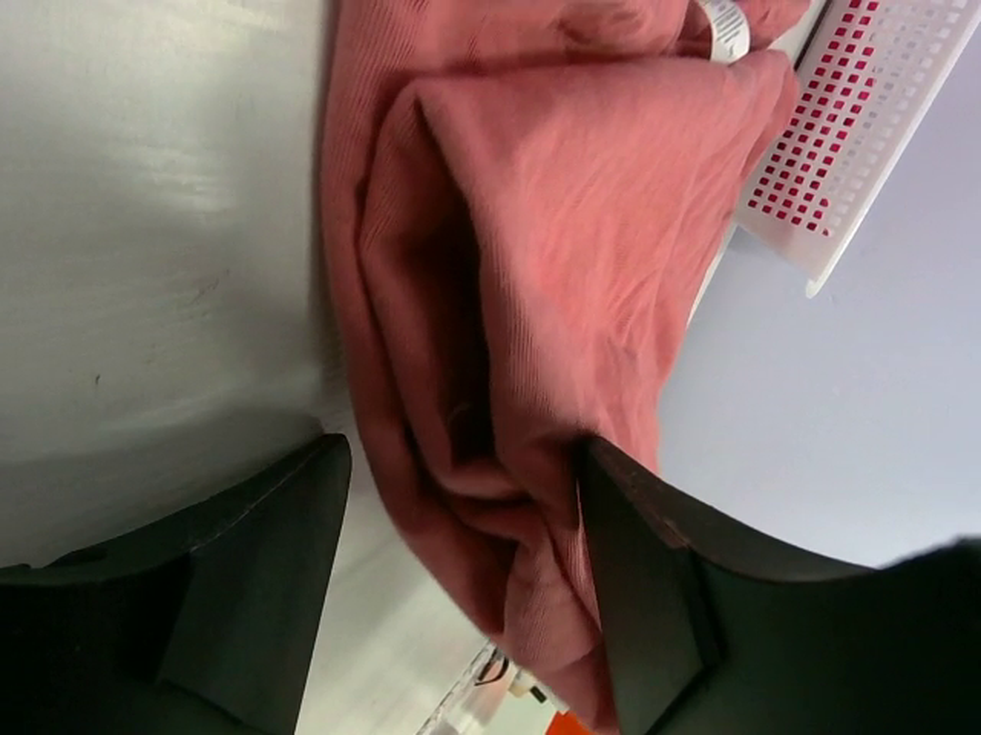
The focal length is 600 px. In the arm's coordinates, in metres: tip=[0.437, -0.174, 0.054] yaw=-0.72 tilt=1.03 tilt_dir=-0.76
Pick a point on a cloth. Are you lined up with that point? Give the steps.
Cloth: at (537, 169)
Going straight down, the gripper lands at: (462, 445)
Offset right in the image ≈ 0.027 m
Offset up in the image ≈ 0.063 m
Image right, in the arm's axes = (cos(yaw), sin(yaw)) = (cos(-0.72), sin(-0.72)) = (0.752, -0.659)
Image up, in the arm's axes = (-sin(yaw), cos(yaw)) = (0.659, 0.752)
Move = offset right × image right + offset up × image up = 0.027 × (0.752, -0.659) + 0.063 × (0.659, 0.752) = (0.062, 0.030) m
New position = tip + move = (0.437, -0.174) + (0.062, 0.030) = (0.499, -0.144) m
Distance to move = √(0.062² + 0.030²) = 0.069 m
Lined up (within 0.02 m)? 0.069 ≥ 0.02, so no
